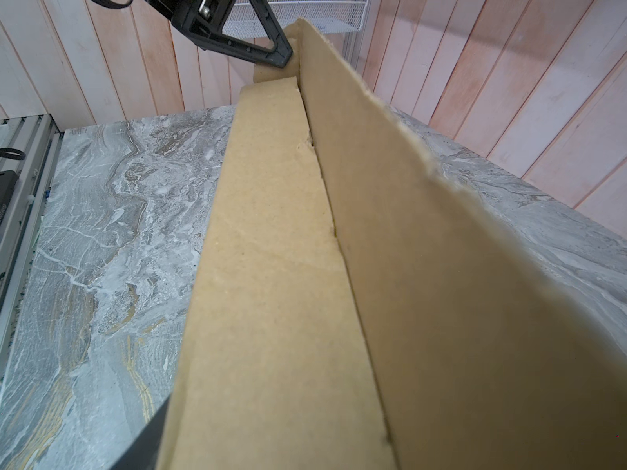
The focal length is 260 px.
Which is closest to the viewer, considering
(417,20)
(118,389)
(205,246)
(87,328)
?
(205,246)

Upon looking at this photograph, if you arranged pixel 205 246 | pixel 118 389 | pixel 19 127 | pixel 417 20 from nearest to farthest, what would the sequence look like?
1. pixel 205 246
2. pixel 118 389
3. pixel 19 127
4. pixel 417 20

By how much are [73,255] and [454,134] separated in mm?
668

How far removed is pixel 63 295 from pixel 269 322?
296 millimetres

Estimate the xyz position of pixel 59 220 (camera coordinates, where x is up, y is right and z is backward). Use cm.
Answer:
(1.8, -33.0, -29.4)

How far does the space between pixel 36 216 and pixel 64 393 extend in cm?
27.6

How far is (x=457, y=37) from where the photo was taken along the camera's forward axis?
53.2 cm

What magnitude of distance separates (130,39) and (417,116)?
0.628 metres

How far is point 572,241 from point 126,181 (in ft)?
2.042

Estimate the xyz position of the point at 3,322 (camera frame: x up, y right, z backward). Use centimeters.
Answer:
(-8.5, -31.7, -22.3)

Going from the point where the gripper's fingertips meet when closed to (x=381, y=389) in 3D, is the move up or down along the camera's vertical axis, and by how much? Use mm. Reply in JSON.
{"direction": "up", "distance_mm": 17}

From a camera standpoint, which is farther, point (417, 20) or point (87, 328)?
point (417, 20)

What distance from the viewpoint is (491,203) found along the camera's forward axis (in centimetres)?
43.9

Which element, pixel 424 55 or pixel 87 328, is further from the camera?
pixel 424 55

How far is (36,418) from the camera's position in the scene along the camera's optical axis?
172 mm

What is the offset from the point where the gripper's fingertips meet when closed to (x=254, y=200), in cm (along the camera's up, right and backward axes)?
(6.2, -0.8, -1.1)

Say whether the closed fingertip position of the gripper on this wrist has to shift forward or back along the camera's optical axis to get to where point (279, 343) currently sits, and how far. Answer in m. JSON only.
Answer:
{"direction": "back", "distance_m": 0.027}

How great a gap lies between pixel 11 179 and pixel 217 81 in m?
0.447

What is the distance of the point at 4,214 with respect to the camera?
288 mm

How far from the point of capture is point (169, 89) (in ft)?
1.838

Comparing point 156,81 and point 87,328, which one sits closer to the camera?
point 87,328

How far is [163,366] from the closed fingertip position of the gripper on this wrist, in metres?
0.174

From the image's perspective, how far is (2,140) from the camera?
1.273 ft

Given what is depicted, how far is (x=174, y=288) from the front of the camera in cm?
26.1

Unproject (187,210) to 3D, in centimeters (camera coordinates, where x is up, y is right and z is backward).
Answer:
(3.1, -17.5, -33.9)

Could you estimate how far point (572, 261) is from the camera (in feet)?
1.243

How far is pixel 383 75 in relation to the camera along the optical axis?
68.2 centimetres
